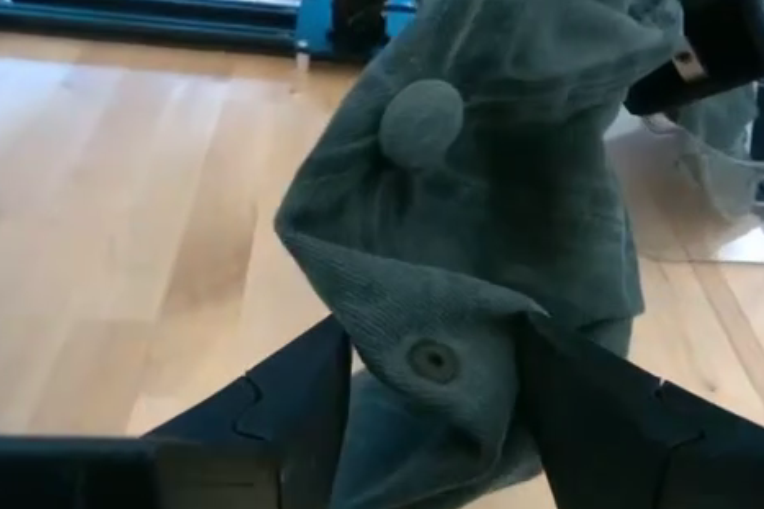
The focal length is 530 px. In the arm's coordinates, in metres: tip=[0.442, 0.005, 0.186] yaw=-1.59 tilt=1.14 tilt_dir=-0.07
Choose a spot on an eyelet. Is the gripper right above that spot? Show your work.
Eyelet: pixel (431, 359)
Spot straight below the gripper: (438, 336)
Gap right in the image ≈ -0.004 m
Gap up in the image ≈ -0.011 m
Image right, in the arm's axes = (cos(yaw), sin(yaw)) = (cos(-1.59), sin(-1.59)) = (-0.019, -1.000)
Image up, in the arm's axes = (-sin(yaw), cos(yaw)) = (1.000, -0.019)
Move = gap right × image right + gap up × image up = -0.004 × (-0.019, -1.000) + (-0.011) × (1.000, -0.019) = (-0.011, 0.004) m
Target = tip + move = (0.442, 0.005) + (-0.011, 0.004) = (0.431, 0.009) m
Length of the move = √((-0.011)² + 0.004²) = 0.012 m
Lined up (within 0.02 m)? 0.012 < 0.02, so yes
